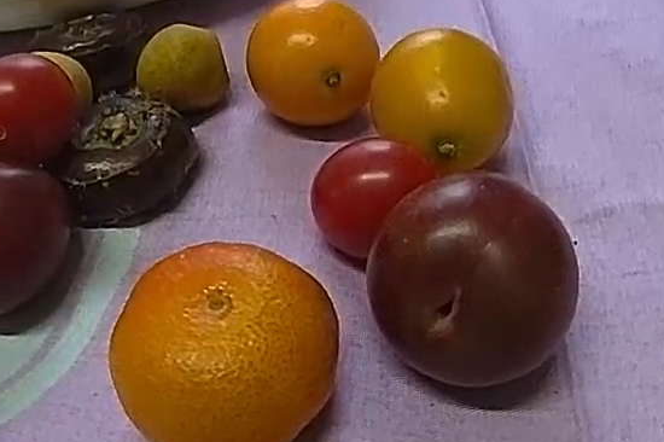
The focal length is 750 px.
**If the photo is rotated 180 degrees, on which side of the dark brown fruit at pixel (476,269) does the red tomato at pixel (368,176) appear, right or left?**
right

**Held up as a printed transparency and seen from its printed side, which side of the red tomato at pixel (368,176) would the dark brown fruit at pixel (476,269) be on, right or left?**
right

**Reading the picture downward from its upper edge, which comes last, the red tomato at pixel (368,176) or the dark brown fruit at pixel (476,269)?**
the dark brown fruit

